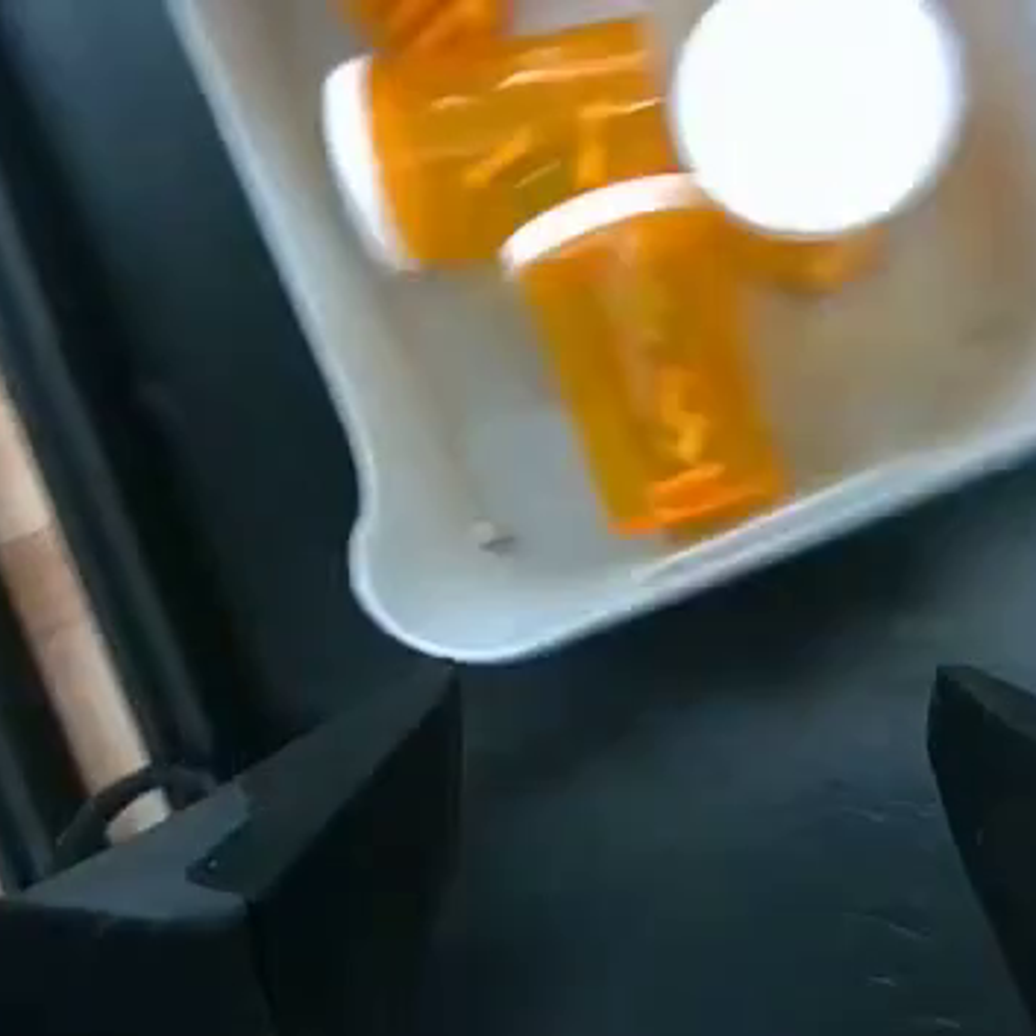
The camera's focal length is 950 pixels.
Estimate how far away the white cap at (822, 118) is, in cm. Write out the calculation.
Actual span: about 4.9 cm
Edges: (673, 118), (961, 118)
Span in the image = 961 - 673 = 288 px
Depth = focal length * actual span / span in the image = 950 * 4.9 / 288 = 16.2 cm
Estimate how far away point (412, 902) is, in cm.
8.7
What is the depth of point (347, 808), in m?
0.07
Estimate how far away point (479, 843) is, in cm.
24.9
